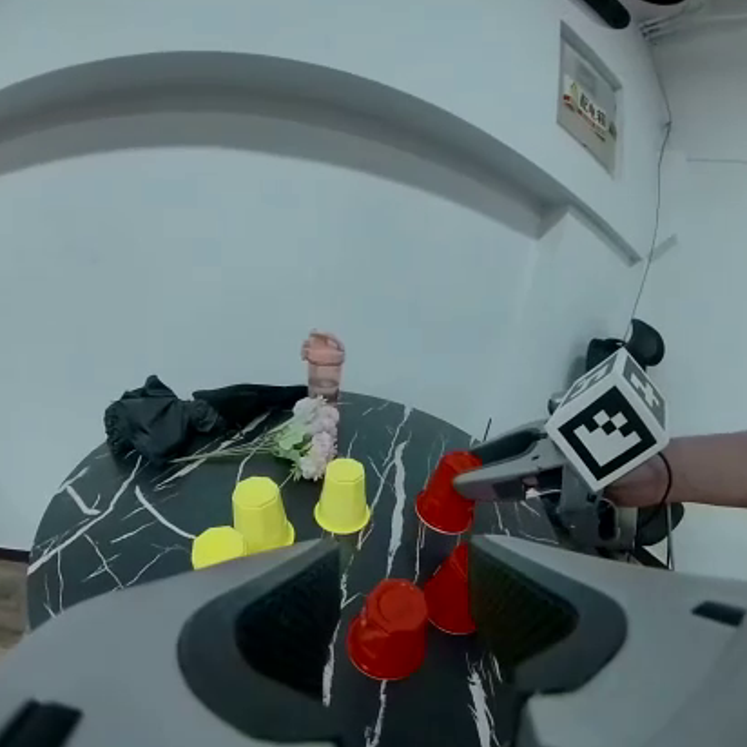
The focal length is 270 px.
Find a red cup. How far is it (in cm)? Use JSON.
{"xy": [441, 506], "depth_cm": 28.2}
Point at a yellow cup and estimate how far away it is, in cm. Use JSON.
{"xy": [341, 514], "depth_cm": 32.2}
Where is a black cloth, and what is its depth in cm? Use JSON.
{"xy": [151, 423], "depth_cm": 34.6}
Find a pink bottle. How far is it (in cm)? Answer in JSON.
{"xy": [325, 354], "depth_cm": 57.5}
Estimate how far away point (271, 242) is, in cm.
56.7
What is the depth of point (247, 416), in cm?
51.9
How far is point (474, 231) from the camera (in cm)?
77.5
